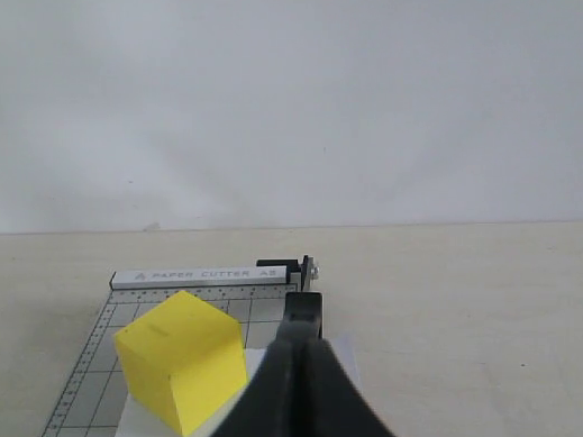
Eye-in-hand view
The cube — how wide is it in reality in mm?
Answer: 90
